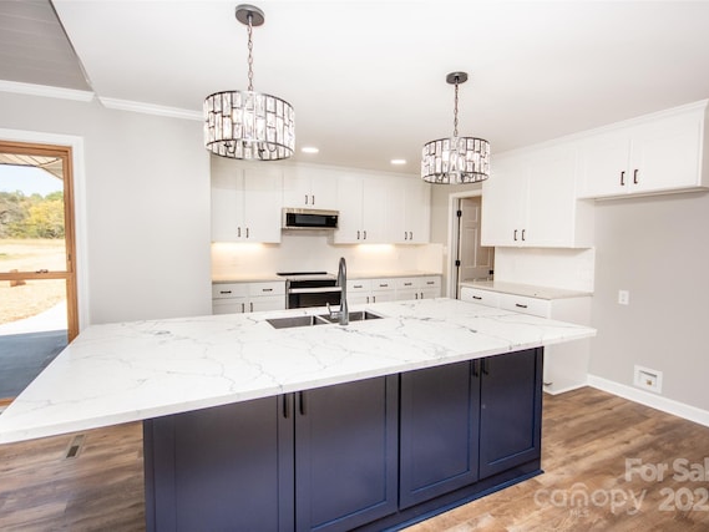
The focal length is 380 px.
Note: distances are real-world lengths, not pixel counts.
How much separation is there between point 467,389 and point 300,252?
3410mm

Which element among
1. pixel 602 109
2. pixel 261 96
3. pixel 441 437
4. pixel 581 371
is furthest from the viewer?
pixel 581 371

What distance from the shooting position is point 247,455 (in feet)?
4.86

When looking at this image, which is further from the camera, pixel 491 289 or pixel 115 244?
pixel 491 289

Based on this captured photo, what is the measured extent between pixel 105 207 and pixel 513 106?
313 centimetres

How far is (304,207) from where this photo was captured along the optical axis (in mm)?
4692

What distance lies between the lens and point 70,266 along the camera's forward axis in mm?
2880

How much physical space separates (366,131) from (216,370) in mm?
2645

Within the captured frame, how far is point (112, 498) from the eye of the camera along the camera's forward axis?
202cm

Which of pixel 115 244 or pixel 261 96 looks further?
pixel 115 244

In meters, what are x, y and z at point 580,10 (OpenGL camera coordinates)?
(0.99, 1.12, -1.64)

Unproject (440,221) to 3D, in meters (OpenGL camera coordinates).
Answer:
(1.24, 0.65, -5.42)

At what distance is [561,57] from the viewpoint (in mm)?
2047

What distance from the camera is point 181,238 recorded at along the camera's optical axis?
3016mm

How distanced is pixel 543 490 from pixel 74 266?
3532 millimetres

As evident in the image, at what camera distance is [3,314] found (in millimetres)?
2824

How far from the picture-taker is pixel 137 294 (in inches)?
115

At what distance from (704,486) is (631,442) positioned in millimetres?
460

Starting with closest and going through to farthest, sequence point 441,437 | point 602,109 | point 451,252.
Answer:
1. point 441,437
2. point 602,109
3. point 451,252

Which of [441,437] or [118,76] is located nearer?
[441,437]

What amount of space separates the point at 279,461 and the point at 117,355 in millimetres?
799

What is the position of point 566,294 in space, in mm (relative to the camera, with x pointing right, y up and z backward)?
(1965, -266, -3477)

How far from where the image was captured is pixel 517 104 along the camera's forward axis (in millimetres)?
2723
